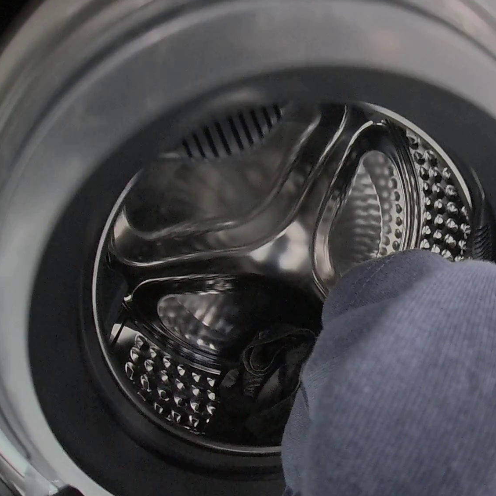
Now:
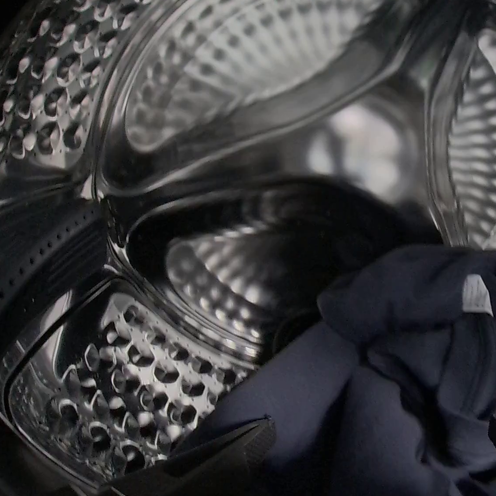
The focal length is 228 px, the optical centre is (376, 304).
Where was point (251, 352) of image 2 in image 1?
[211, 360]
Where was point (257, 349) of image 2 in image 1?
[214, 358]
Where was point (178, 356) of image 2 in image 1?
[164, 366]
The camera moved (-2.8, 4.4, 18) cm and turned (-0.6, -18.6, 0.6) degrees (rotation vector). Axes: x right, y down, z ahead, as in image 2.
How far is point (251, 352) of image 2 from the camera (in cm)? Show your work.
Same point in image 1: (211, 360)
Lens distortion: too large to triangulate
Depth by eye ≈ 25.3 cm
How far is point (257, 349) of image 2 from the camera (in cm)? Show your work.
Same point in image 1: (214, 358)
Lens distortion: too large to triangulate
Depth by eye ≈ 25.5 cm
